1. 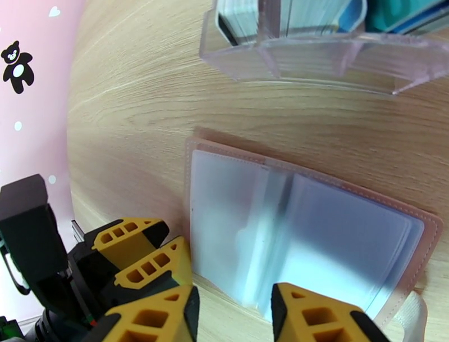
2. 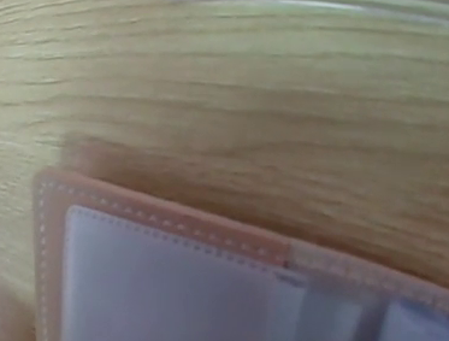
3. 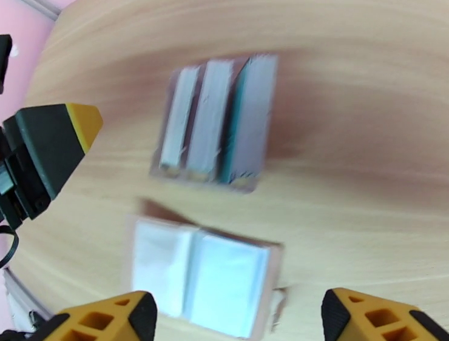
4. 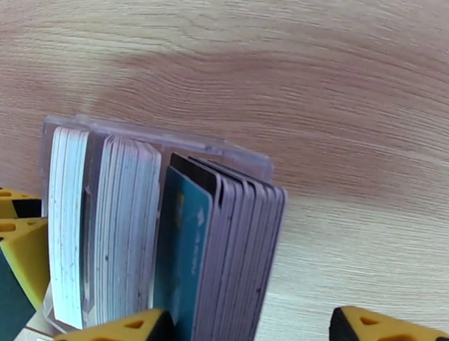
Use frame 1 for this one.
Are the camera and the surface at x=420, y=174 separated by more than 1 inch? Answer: yes
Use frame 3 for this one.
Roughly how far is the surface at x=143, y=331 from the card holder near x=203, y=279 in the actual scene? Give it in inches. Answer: 6.4
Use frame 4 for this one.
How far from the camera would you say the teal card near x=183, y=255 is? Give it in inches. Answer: 3.4
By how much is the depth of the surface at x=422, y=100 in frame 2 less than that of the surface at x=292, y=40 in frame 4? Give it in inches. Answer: 2.7
